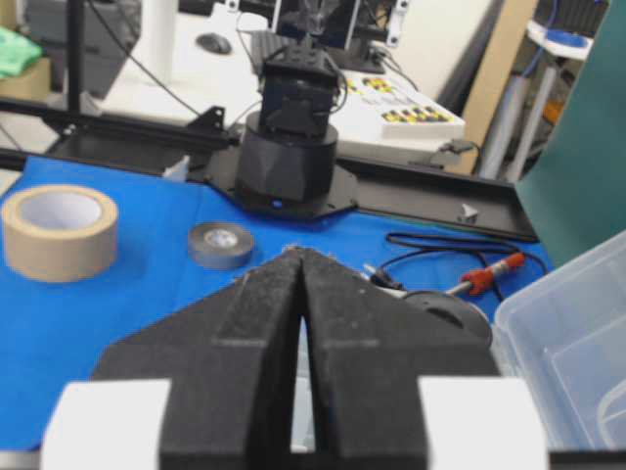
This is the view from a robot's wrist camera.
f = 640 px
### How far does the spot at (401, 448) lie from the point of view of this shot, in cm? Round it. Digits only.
8

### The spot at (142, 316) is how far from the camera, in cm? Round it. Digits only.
58

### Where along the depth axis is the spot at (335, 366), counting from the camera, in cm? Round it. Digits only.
8

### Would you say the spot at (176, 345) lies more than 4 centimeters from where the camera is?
Yes.

